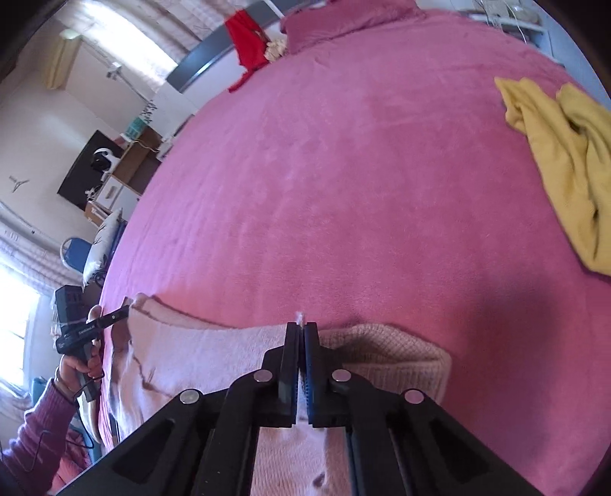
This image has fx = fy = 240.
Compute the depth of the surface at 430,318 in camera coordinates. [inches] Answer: 5.1 inches
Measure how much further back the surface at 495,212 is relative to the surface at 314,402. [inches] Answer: 2.3 inches
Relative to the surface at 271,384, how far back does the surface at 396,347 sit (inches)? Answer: 1.8 inches
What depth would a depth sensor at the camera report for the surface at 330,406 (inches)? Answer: 2.7 inches
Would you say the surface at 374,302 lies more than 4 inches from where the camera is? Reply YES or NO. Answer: YES
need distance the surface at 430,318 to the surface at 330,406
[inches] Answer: 3.7 inches
